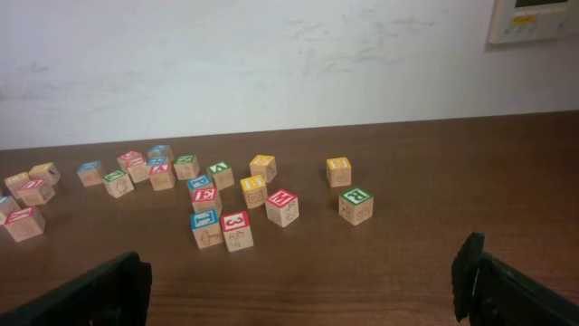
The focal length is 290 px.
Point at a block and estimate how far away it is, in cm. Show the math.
Position in the image: (356, 199)
Opposite edges: (354, 225), (357, 187)
Apparent size = √((357 - 354)² + (225 - 187)²) = 38 px
True size ≈ 4.6 cm
Distance = focal length · true size / apparent size = 290 · 4.6 / 38 = 35.1 cm
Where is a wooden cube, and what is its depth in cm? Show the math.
Position in the image: (236, 229)
Opposite edges: (233, 214), (241, 249)
Apparent size = √((241 - 233)² + (249 - 214)²) = 36 px
True size ≈ 4.1 cm
Distance = focal length · true size / apparent size = 290 · 4.1 / 36 = 33.0 cm
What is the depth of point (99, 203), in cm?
45.0
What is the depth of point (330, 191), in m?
0.420
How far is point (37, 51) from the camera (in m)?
0.574
